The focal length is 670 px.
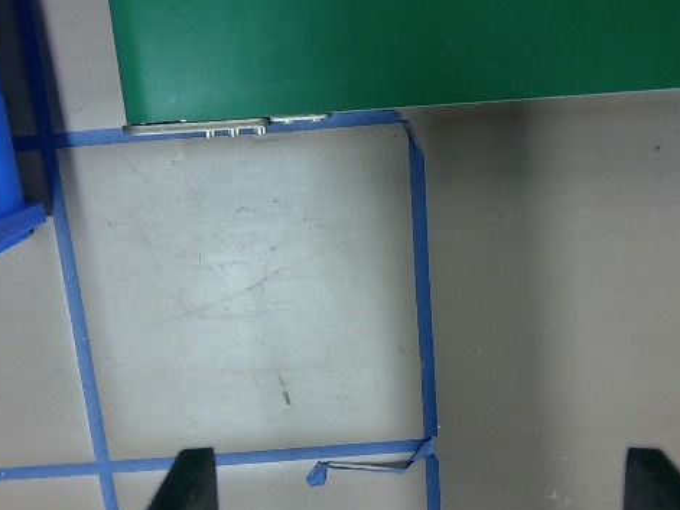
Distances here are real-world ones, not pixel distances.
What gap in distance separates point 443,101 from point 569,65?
70 millimetres

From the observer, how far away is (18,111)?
0.43 metres

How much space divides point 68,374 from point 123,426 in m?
0.05

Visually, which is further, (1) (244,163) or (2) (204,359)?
(2) (204,359)

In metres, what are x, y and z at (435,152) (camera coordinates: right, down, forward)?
(0.062, -0.067, 0.433)

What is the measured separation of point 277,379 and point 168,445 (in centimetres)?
9.5

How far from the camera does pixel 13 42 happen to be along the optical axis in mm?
422

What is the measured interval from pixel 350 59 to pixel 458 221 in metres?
0.14

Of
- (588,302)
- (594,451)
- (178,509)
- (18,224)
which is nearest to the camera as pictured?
(178,509)

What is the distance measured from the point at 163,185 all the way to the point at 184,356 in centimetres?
12.0

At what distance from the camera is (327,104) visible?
1.176 ft

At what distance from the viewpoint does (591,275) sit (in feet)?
1.49

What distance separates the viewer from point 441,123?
16.84 inches

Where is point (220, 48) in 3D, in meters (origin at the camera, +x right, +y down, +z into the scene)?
(-0.063, -0.109, 0.353)

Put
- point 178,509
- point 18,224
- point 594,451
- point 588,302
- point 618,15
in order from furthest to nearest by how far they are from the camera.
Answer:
point 594,451
point 588,302
point 18,224
point 618,15
point 178,509

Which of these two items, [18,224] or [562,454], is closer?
[18,224]

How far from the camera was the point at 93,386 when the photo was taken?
0.48m

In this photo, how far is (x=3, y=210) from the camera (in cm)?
41.9

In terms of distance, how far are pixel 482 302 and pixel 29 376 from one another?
12.59 inches

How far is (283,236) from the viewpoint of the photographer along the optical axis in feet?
1.48

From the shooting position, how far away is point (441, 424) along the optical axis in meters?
0.49

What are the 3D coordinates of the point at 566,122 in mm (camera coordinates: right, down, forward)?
(147, -86, 425)

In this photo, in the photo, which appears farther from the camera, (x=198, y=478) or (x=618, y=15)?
(x=618, y=15)
